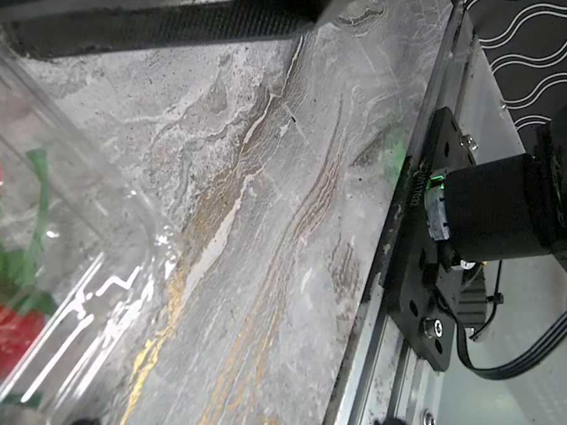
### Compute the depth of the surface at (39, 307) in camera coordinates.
It's roughly 11.3 centimetres from the lens.

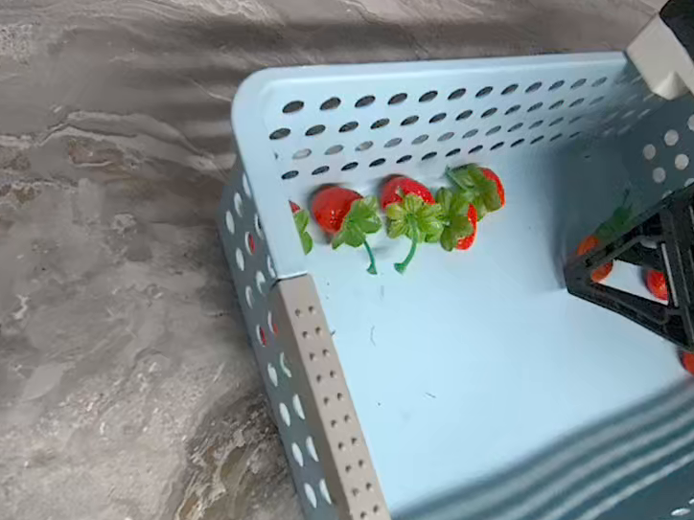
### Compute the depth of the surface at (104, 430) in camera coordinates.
It's roughly 23.6 centimetres from the lens.

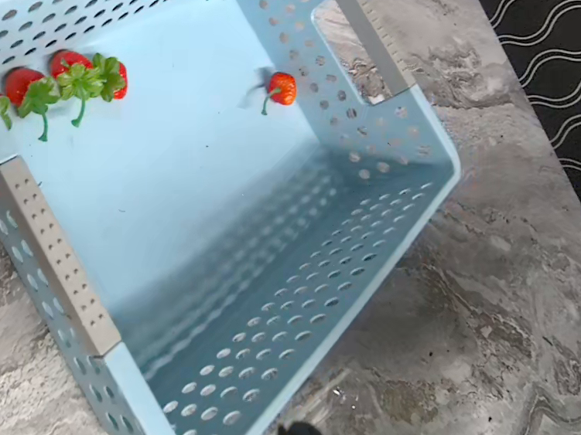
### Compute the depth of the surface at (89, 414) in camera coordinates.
It's roughly 26.4 centimetres from the lens.

